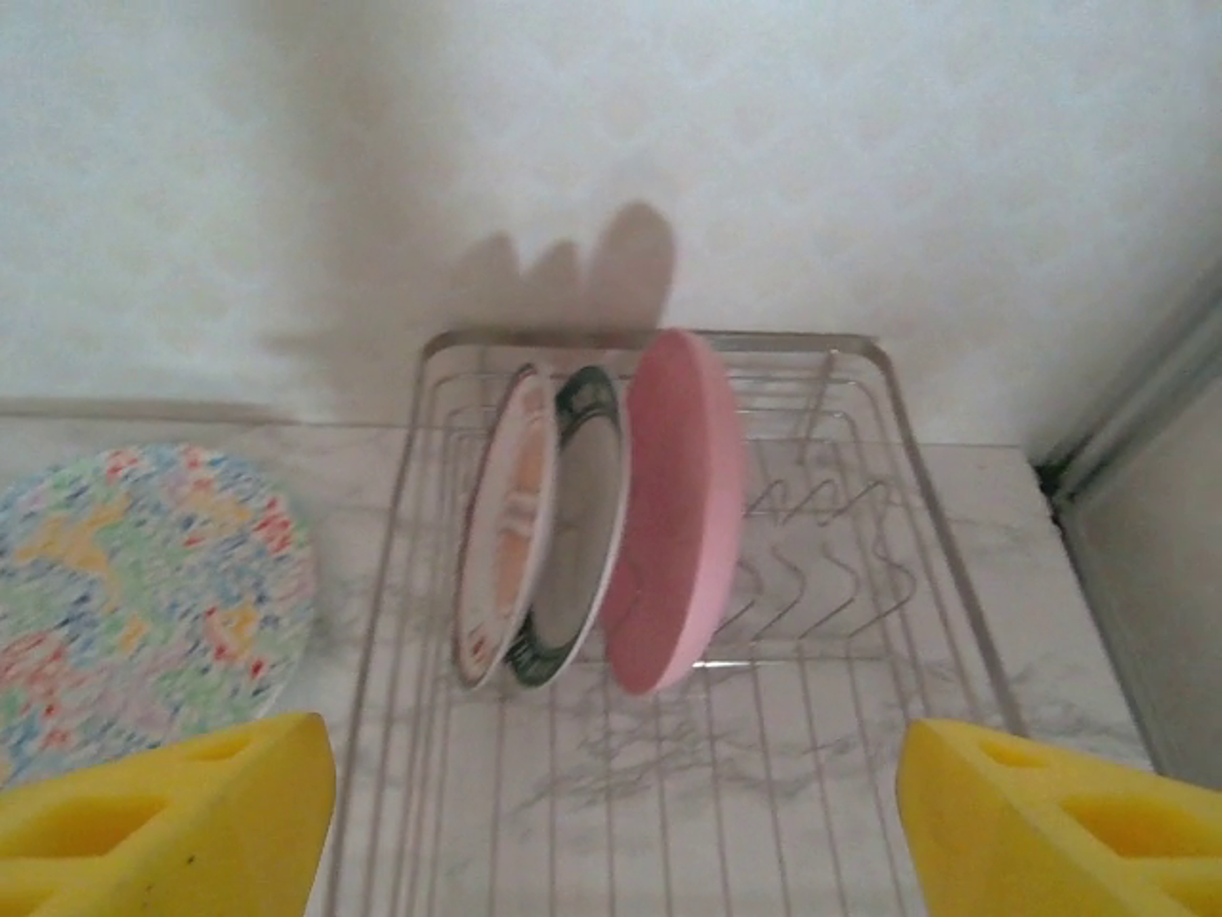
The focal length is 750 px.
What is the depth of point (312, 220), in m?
0.419
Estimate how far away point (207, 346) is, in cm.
50.3
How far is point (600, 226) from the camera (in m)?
0.425
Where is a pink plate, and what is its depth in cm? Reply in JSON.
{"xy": [669, 593], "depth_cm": 34.1}
